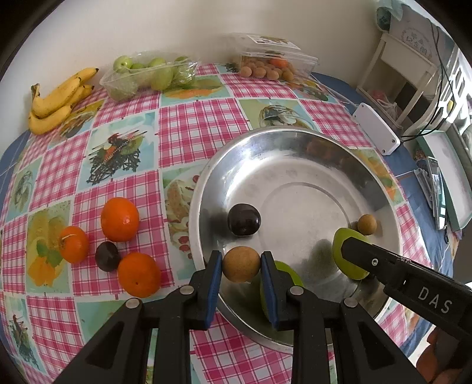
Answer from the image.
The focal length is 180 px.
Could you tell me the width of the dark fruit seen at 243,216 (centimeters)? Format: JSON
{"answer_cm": 2.8}
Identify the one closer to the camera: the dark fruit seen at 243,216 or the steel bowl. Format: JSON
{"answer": "dark fruit"}
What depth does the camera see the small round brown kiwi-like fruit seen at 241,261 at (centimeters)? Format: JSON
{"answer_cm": 11.1}
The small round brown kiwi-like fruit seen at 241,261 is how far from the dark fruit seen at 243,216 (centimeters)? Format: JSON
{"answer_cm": 4.7}
